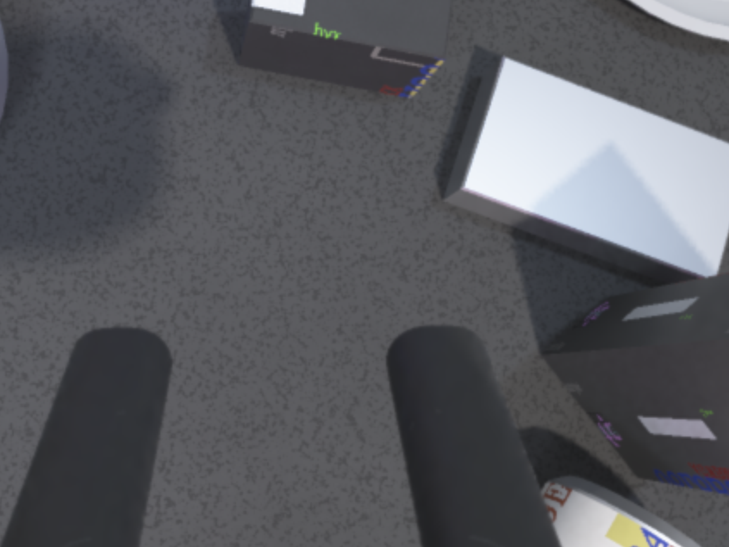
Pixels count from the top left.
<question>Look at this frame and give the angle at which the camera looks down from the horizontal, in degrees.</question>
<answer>~76°.</answer>
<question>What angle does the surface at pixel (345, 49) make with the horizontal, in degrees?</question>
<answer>~89°.</answer>
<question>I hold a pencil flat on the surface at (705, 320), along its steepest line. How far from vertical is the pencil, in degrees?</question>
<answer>~0°.</answer>
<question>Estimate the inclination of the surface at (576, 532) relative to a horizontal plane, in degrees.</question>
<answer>~52°.</answer>
